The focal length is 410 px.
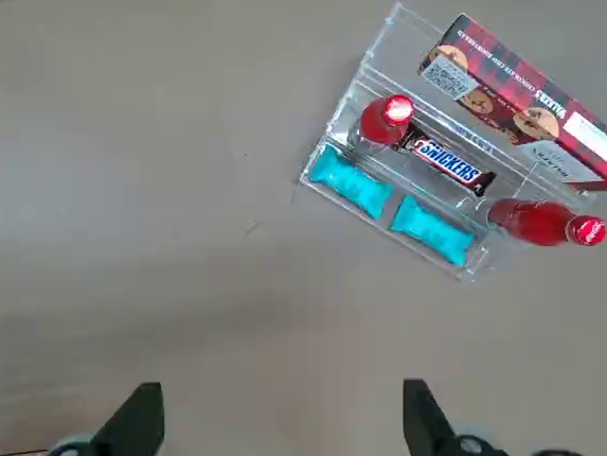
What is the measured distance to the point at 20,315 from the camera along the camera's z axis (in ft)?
2.216

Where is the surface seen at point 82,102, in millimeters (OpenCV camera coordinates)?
(-339, -192, 635)

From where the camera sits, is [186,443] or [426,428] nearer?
[426,428]

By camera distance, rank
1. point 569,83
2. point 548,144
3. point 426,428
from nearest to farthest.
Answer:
1. point 426,428
2. point 548,144
3. point 569,83

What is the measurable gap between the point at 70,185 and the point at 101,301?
0.632 ft

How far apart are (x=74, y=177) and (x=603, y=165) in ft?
2.302

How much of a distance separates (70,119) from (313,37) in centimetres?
39.2

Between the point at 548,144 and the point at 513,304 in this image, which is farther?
the point at 513,304

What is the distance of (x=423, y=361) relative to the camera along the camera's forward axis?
0.668m

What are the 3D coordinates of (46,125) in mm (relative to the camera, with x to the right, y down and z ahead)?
(-398, -158, 640)

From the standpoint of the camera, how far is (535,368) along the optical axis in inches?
26.11

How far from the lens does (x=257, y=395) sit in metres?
0.682

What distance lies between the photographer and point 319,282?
0.658 m

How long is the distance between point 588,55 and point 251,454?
0.832 m

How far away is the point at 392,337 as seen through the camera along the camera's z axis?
2.182 ft

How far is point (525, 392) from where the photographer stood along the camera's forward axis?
2.193 ft

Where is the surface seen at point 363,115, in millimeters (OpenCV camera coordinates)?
(67, -125, 455)

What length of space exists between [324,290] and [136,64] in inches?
17.77

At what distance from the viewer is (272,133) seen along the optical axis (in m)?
0.633

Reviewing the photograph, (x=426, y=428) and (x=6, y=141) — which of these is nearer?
(x=426, y=428)

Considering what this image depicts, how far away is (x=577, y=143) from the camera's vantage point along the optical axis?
0.397 meters

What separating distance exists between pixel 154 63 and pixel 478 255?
1.890ft

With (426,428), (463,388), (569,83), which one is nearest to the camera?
(426,428)
